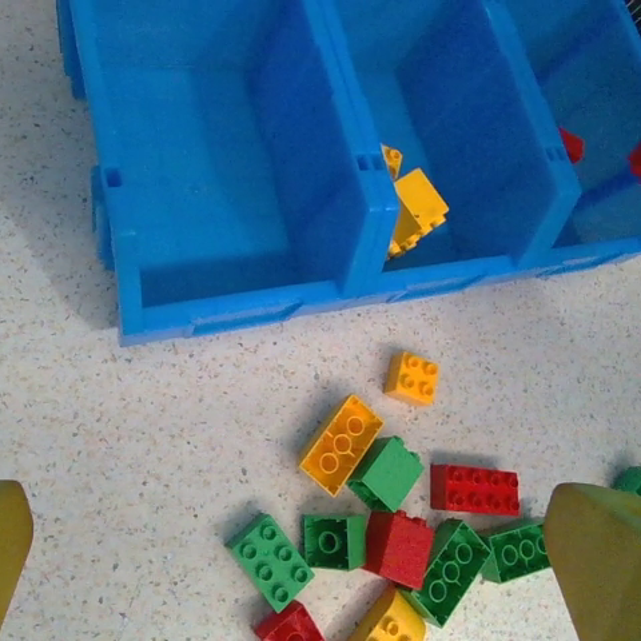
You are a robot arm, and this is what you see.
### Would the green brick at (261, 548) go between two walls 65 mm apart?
Yes

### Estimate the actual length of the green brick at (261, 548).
5.1 cm

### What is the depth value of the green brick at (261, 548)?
31.8 cm

